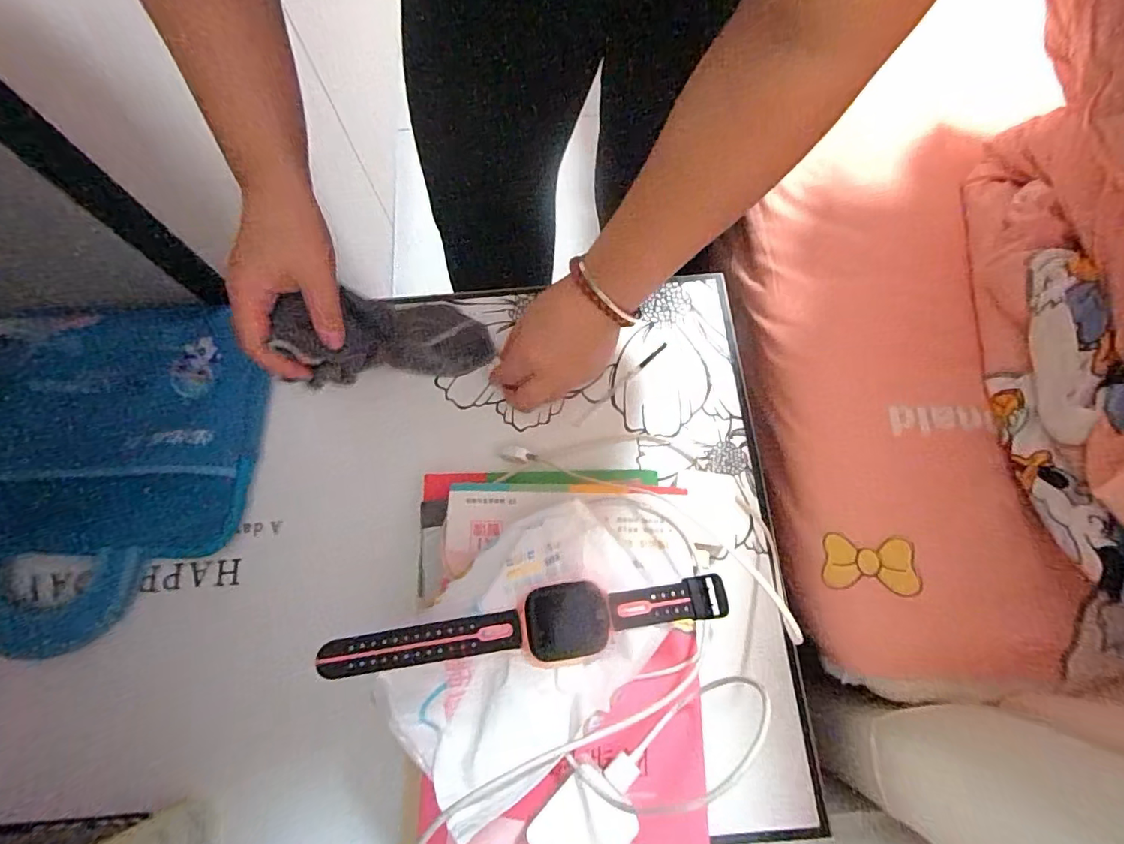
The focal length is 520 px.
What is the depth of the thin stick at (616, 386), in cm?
46.3
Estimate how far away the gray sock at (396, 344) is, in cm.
41.9
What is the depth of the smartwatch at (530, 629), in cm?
29.2
